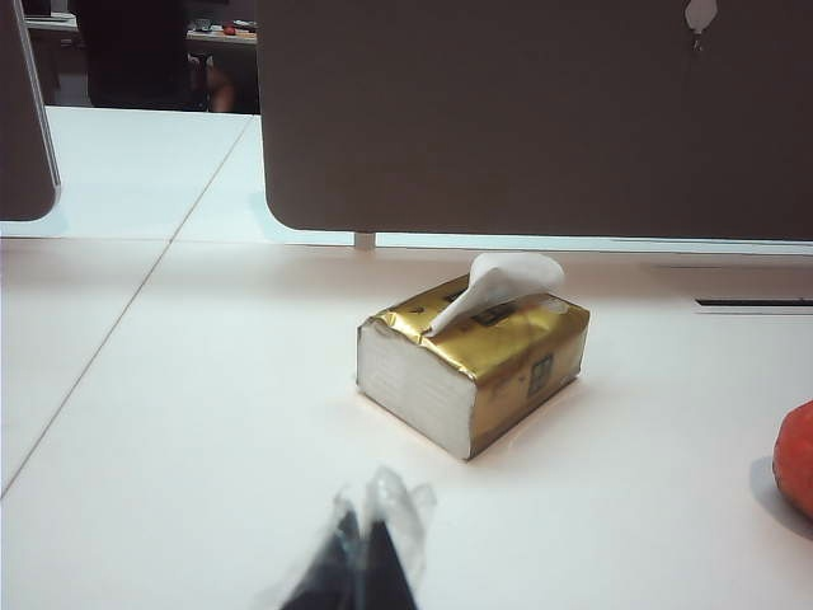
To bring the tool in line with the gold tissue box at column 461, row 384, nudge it right.
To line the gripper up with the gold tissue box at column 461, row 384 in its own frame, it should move 33mm right and 118mm down.
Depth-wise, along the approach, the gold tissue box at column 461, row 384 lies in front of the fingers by 200mm.
